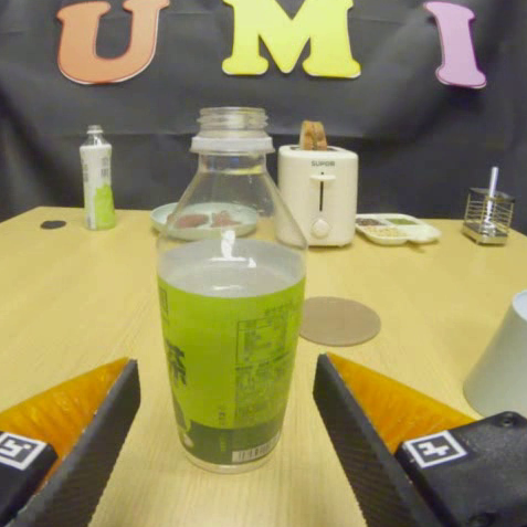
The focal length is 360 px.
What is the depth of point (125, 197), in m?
0.833
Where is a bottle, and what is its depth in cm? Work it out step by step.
Location: (233, 244)
Opposite edges: (159, 290), (303, 290)
Size in the image = 303 - 159 = 144 px
Actual size ≈ 5.2 cm
Distance from the camera = focal length * actual size / size in the image = 360 * 5.2 / 144 = 13.0 cm
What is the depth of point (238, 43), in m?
0.740
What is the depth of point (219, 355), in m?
0.121
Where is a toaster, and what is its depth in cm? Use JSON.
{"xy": [316, 170], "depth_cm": 50.1}
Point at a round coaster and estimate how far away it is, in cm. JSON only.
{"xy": [336, 319], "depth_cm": 31.9}
